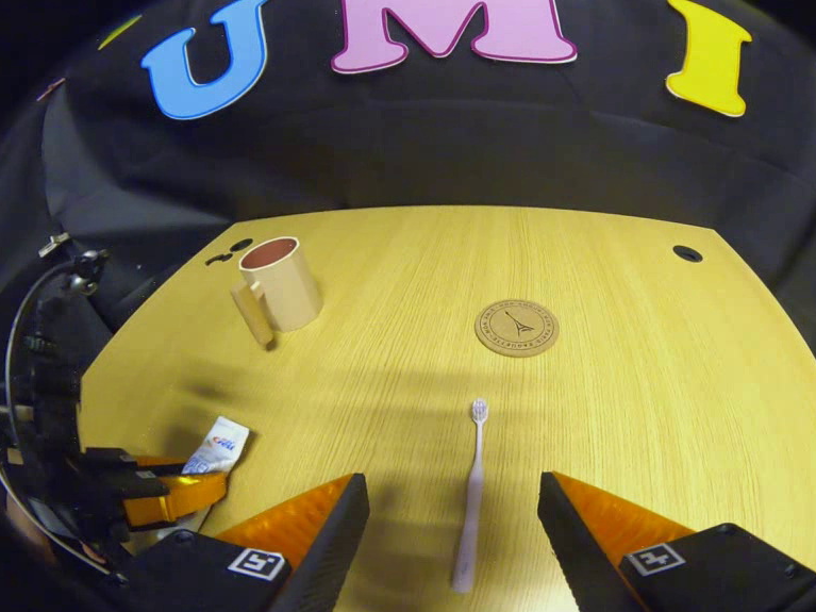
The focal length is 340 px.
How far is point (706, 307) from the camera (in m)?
0.357
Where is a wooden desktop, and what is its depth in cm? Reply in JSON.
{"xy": [661, 419], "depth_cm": 25.5}
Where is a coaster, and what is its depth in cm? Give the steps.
Pixel: (517, 327)
Endpoints: (475, 328), (559, 328)
Apparent size = 559 - 475 = 84 px
Actual size ≈ 9.2 cm
Depth = focal length × actual size / apparent size = 340 × 9.2 / 84 = 37.2 cm
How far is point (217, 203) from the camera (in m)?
0.630
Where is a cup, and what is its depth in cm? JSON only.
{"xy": [279, 283], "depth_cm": 33.9}
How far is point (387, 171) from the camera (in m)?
0.556
